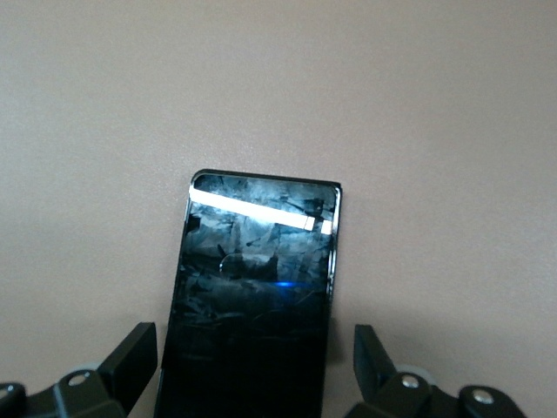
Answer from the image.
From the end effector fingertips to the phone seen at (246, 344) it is two centimetres.
